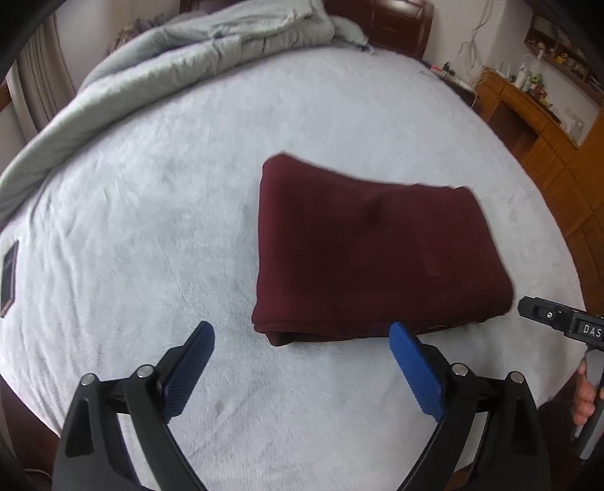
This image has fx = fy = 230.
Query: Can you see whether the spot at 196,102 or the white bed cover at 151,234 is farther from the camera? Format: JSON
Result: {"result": "spot at 196,102"}
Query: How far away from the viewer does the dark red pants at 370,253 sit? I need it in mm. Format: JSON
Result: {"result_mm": 227}
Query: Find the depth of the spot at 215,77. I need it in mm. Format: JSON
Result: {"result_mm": 566}
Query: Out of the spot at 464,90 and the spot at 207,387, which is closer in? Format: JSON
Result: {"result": "spot at 207,387"}
